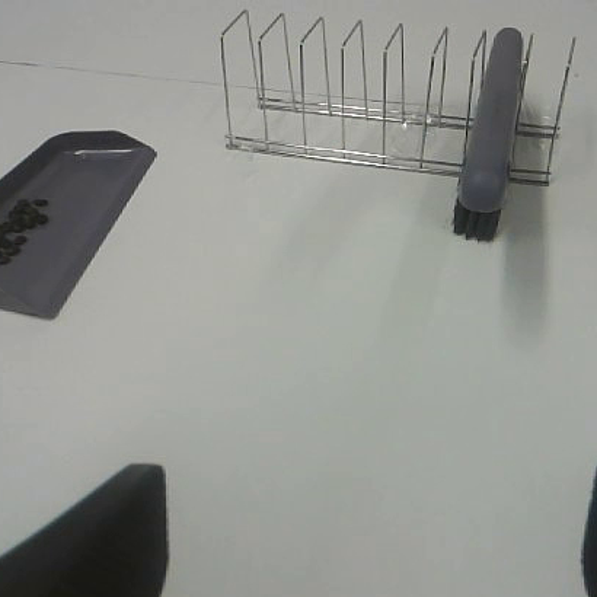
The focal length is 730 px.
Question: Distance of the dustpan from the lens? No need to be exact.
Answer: 589 mm

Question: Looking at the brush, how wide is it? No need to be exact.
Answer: 30 mm

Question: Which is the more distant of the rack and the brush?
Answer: The rack

